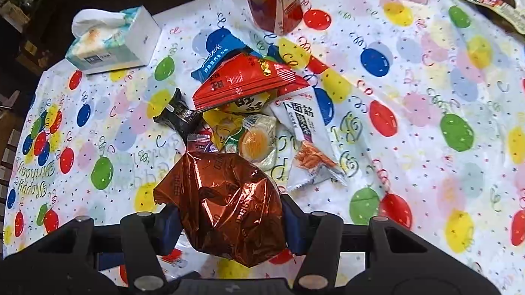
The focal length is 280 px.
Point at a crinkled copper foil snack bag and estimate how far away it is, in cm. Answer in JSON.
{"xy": [229, 205], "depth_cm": 12.6}
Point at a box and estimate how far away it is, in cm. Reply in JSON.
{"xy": [104, 49], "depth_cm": 40.3}
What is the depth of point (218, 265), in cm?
26.6
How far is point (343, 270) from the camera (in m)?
0.238
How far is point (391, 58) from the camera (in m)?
0.312
